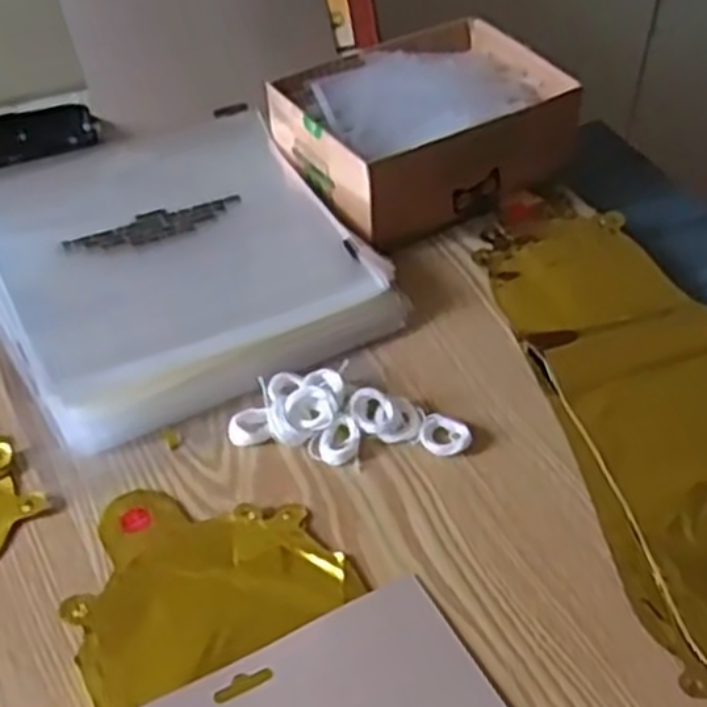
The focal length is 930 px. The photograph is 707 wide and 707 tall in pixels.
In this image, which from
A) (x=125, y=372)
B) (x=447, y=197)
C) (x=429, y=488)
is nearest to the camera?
(x=429, y=488)

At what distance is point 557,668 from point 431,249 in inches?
12.40

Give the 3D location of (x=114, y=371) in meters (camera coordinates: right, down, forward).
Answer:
(-0.137, 0.012, 0.557)

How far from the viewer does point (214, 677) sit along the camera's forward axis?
16.70 inches

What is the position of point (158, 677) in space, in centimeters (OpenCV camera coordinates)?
(-8.9, 14.9, 42.6)

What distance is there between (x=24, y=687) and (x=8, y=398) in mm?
188

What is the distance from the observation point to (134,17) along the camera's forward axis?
720mm

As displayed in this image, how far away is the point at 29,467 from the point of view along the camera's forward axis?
0.52m

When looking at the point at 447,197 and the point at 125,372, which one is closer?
the point at 125,372

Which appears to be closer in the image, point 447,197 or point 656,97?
point 447,197

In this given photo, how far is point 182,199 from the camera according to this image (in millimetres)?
645

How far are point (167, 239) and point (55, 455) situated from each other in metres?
0.17

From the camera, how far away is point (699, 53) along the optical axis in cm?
152.3

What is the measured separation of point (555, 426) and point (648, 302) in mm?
128

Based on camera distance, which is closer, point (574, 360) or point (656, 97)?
point (574, 360)

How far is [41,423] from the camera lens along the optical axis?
54.3 cm

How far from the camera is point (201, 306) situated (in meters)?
0.59

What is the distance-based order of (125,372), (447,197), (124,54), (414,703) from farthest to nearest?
1. (124,54)
2. (447,197)
3. (125,372)
4. (414,703)

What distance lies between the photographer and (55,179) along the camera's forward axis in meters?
0.65

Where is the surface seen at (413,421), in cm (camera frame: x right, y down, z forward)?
(3.5, 3.9, 52.7)

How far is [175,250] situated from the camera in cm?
61.8

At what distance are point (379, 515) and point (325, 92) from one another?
315 millimetres

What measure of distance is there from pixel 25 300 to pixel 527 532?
1.067 ft
